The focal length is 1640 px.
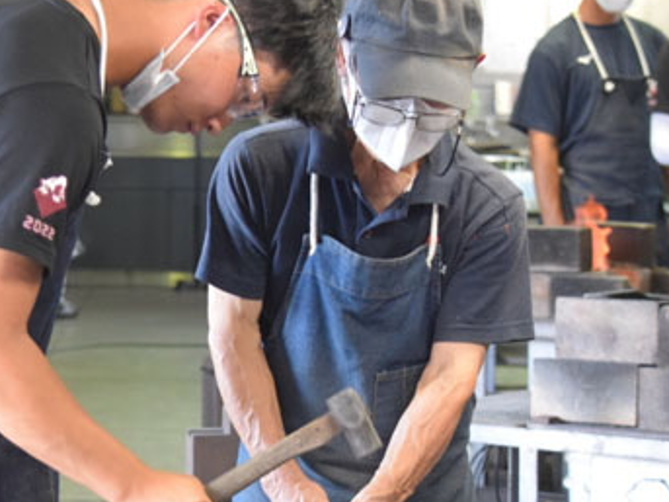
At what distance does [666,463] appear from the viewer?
299 centimetres

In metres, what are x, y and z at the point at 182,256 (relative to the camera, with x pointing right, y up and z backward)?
(-1.09, -0.04, -11.79)

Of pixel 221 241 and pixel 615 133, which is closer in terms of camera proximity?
pixel 221 241

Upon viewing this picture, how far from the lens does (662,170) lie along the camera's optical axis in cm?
494

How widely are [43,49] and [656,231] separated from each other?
3346 millimetres

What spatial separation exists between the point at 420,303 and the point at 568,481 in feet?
4.60

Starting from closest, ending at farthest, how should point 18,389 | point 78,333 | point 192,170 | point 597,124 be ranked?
point 18,389
point 597,124
point 78,333
point 192,170

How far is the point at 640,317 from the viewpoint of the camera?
3.04 meters

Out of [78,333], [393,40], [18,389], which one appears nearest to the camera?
[18,389]

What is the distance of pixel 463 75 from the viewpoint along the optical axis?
2.05 metres

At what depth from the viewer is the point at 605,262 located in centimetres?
417

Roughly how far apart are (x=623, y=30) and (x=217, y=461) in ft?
7.70

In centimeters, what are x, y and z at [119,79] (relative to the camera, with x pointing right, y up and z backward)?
(-22, 18, -169)

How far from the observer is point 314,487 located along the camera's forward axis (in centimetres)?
208

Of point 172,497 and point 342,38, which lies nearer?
point 172,497

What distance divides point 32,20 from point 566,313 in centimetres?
171

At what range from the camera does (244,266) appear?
2.12 m

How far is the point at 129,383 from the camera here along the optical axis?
25.6 ft

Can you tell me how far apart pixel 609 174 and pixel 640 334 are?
1622mm

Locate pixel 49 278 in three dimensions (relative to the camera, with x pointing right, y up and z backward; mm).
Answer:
(-291, -28, -1671)

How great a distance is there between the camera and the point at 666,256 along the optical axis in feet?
17.1

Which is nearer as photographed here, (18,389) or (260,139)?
(18,389)

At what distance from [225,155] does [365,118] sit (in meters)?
0.20
